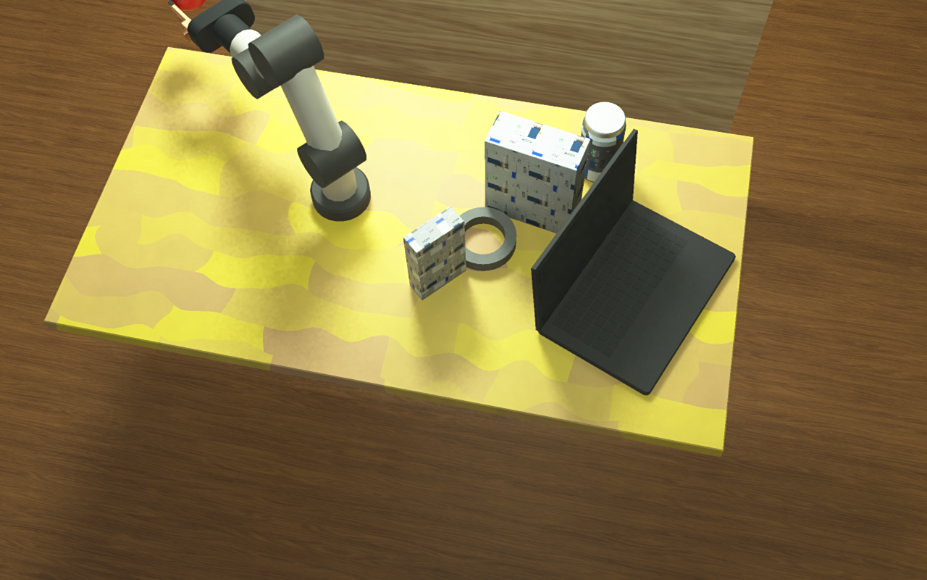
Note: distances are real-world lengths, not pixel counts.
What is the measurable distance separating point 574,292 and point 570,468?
0.72 m

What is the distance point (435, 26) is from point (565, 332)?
3.065 ft

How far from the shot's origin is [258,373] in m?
2.44

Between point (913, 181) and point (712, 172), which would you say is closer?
point (712, 172)

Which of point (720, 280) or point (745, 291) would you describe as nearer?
point (720, 280)

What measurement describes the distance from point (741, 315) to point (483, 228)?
953mm

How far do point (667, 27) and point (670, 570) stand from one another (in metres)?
1.16

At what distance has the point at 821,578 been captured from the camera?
7.173ft

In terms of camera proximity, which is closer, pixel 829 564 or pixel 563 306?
pixel 563 306

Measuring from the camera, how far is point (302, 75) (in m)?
1.59

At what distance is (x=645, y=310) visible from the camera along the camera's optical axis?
1703 millimetres

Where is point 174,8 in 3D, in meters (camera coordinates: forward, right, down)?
(1.836, -0.518, -0.504)

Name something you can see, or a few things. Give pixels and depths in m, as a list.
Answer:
- box (435, 252): 1.636 m

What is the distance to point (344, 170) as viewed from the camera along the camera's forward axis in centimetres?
170.4

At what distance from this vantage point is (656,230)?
5.825ft

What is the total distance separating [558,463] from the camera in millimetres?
2320

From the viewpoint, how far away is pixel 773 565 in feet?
7.22

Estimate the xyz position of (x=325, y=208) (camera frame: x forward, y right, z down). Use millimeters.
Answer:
(1787, -240, -142)
